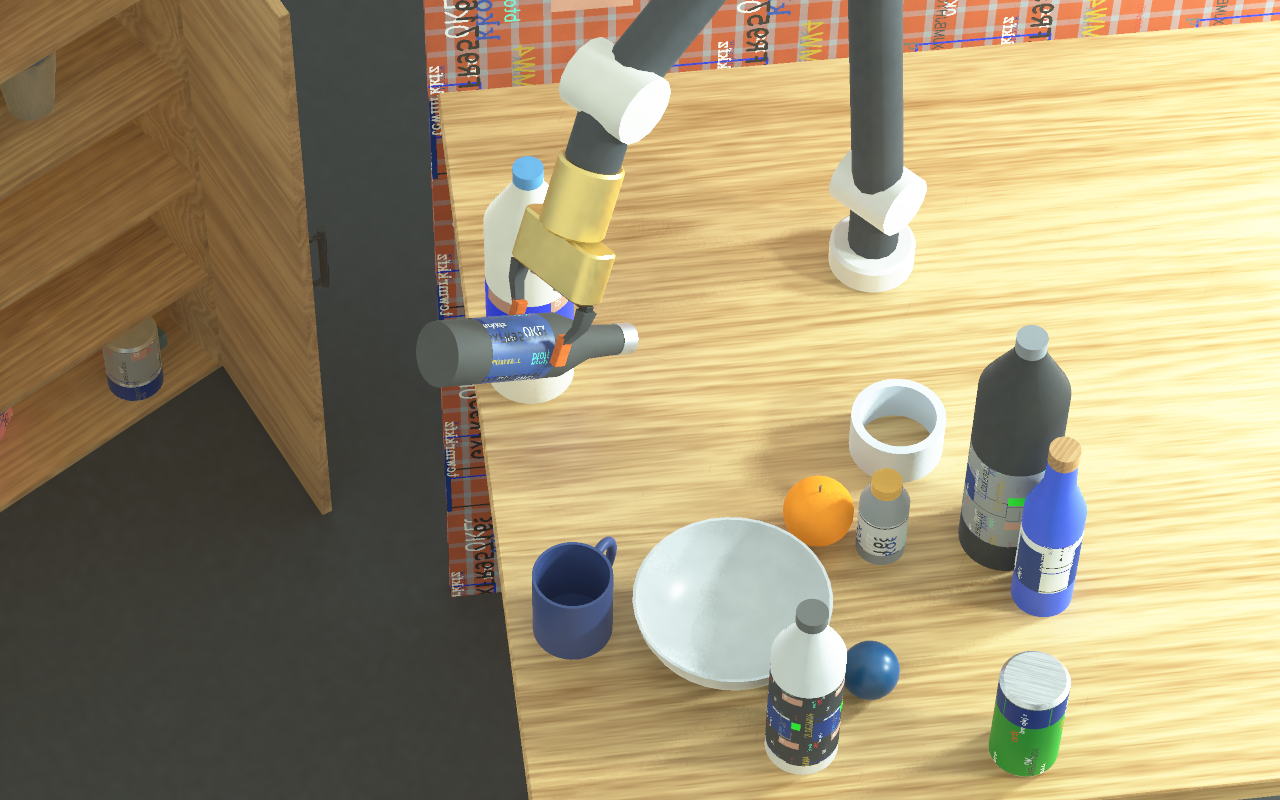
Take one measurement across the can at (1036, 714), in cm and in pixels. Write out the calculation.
Actual size ≈ 6.5 cm
Edges: (994, 708), (1064, 719)
Size in the image = √((1064 − 994)² + (719 − 708)²) = 71 px
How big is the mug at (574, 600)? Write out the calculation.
Actual size ≈ 11.2 cm
Edges: (574, 542), (574, 659)
Size in the image = 659 − 542 = 117 px
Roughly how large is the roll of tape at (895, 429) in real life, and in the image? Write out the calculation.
Actual size ≈ 9.3 cm
Edges: (850, 424), (943, 435)
Size in the image = √((943 − 850)² + (435 − 424)²) = 94 px
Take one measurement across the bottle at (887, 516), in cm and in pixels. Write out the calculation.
Actual size ≈ 4.8 cm
Edges: (858, 513), (907, 519)
Size in the image = √((907 − 858)² + (519 − 513)²) = 49 px
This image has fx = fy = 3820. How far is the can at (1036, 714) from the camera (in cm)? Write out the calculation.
Distance from the camera = focal length × actual size / size in the image = 3820 × 6.5 / 71 = 349.7 cm
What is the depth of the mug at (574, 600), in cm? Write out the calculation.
Distance from the camera = focal length × actual size / size in the image = 3820 × 11.2 / 117 = 365.7 cm
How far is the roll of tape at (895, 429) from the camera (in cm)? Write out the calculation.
Distance from the camera = focal length × actual size / size in the image = 3820 × 9.3 / 94 = 377.9 cm
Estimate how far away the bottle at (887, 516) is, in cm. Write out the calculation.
Distance from the camera = focal length × actual size / size in the image = 3820 × 4.8 / 49 = 374.2 cm
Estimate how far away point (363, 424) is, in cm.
503.7
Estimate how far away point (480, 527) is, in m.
4.759
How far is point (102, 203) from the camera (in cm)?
476.6
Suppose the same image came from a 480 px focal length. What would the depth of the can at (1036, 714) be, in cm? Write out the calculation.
Distance from the camera = focal length × actual size / size in the image = 480 × 6.5 / 71 = 43.9 cm
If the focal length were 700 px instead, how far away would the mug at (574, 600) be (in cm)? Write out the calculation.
Distance from the camera = focal length × actual size / size in the image = 700 × 11.2 / 117 = 67.0 cm
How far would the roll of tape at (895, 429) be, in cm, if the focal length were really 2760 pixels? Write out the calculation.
Distance from the camera = focal length × actual size / size in the image = 2760 × 9.3 / 94 = 273.1 cm
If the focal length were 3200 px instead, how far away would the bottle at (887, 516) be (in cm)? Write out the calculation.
Distance from the camera = focal length × actual size / size in the image = 3200 × 4.8 / 49 = 313.5 cm
